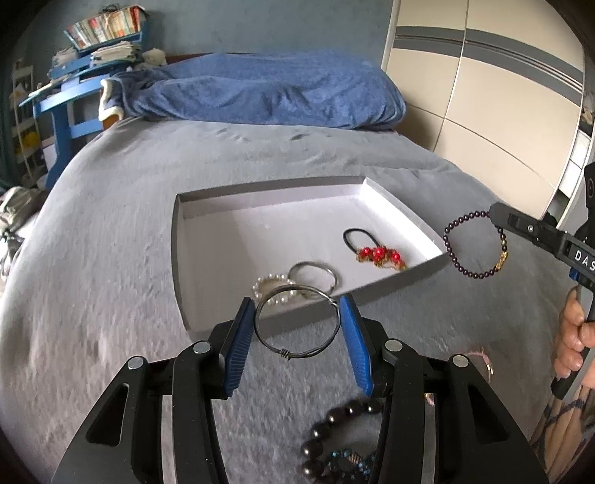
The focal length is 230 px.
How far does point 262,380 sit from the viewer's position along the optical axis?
14.6 cm

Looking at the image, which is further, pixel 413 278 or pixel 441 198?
pixel 441 198

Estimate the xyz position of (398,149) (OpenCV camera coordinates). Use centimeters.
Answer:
(38.0, -34.9, 76.9)

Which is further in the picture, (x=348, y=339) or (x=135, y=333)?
(x=135, y=333)

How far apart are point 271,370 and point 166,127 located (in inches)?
32.01

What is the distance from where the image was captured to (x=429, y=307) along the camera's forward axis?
0.707 ft

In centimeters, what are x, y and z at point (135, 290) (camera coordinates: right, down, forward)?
(-15.8, 4.6, 18.3)

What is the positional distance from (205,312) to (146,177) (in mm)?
322

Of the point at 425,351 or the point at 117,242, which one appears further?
the point at 117,242

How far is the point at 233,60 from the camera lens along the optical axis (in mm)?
856

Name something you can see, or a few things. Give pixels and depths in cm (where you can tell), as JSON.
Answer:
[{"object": "grey bedcover", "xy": [110, 241], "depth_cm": 22.0}, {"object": "wire bangle", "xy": [298, 321]}, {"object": "dark garnet-coloured bead bracelet", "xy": [474, 245]}]

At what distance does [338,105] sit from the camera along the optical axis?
890mm

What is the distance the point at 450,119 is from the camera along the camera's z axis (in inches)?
45.28

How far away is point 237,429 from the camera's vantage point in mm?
113

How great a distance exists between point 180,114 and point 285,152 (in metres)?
0.563

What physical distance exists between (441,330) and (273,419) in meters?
0.181

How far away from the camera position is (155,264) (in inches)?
8.33

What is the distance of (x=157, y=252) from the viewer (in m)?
0.226
